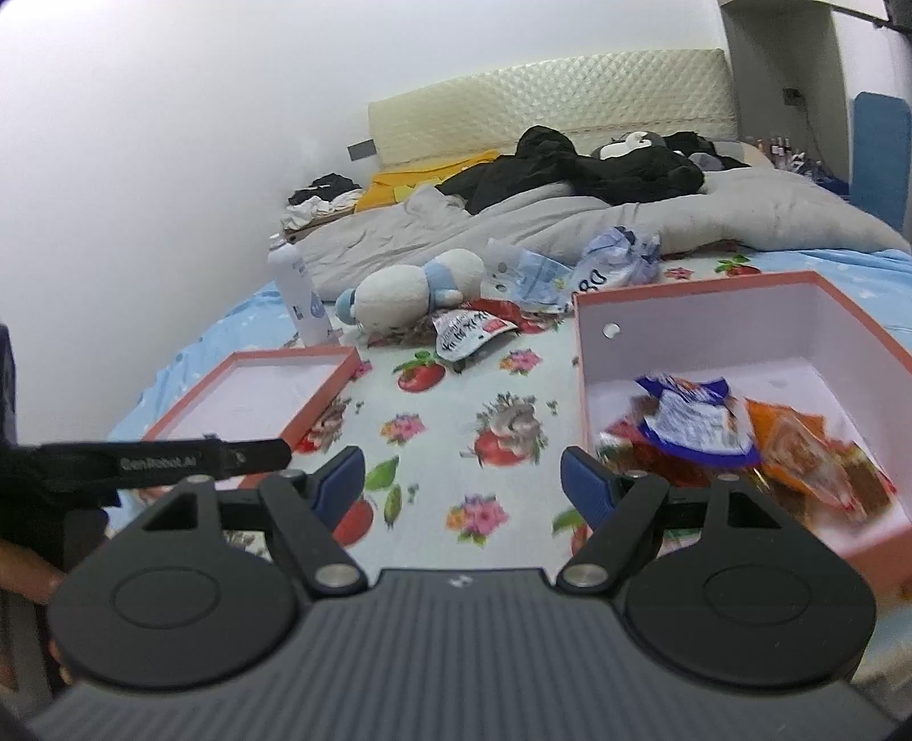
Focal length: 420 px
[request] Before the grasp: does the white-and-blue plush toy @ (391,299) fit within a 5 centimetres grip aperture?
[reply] No
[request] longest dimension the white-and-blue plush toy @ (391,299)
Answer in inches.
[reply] 10.3 inches
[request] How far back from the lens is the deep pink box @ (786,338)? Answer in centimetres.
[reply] 39.9 centimetres
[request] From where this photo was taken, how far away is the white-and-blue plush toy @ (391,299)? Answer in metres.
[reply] 0.654 metres
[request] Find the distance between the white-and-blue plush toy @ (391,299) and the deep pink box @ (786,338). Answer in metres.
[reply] 0.568 metres
